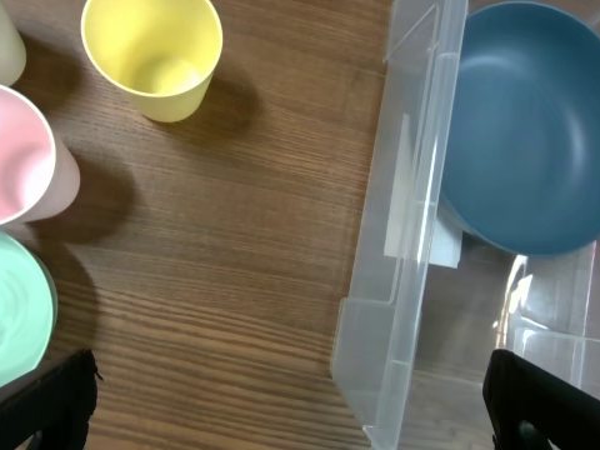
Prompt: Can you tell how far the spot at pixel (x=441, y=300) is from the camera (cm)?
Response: Its depth is about 35.0 cm.

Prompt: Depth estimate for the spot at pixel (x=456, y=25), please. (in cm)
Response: Its depth is about 21.3 cm.

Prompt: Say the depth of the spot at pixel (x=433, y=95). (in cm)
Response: Approximately 21.1 cm.

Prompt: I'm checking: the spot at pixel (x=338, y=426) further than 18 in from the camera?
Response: no

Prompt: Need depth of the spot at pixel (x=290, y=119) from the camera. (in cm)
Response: I'd say 33.0 cm.

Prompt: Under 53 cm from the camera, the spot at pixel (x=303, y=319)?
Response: yes

